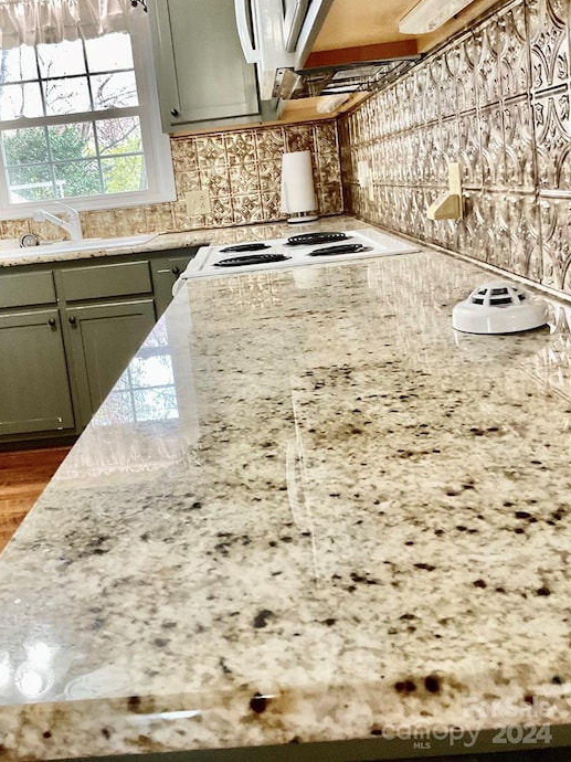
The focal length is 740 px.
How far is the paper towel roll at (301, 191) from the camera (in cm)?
327.3
